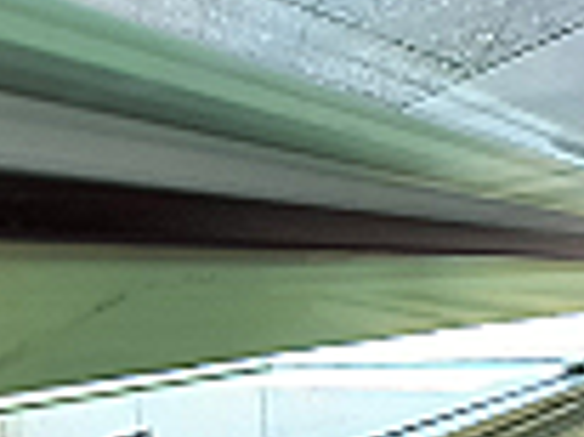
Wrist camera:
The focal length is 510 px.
Seen from the camera, pixel (121, 263) lies at a depth of 0.170m.
Pixel (65, 167) sits 0.171m from the camera.
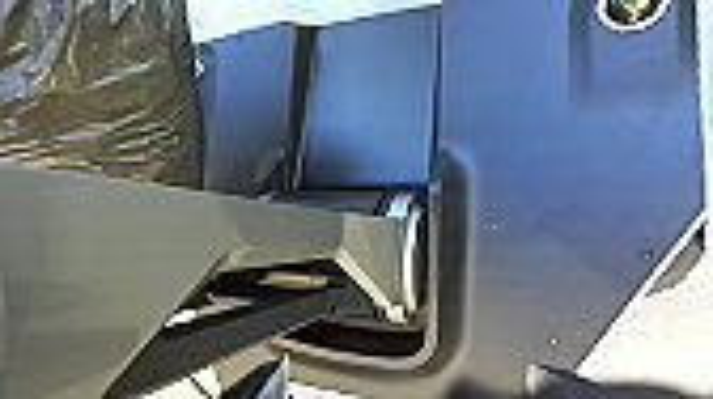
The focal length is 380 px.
Seen from the camera, pixel (435, 337) lies at a depth of 0.379m.
Pixel (430, 91) sits 0.429m from the camera.
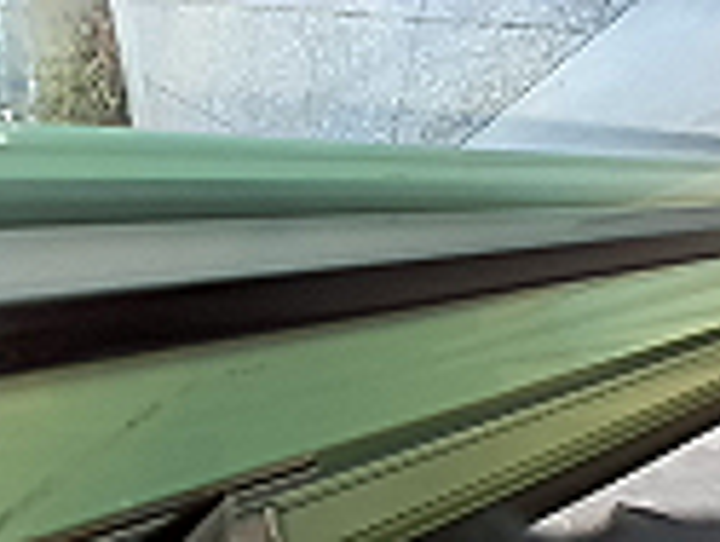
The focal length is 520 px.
Seen from the camera, pixel (66, 441) lies at a depth of 0.179m.
Pixel (31, 354) sits 0.185m from the camera.
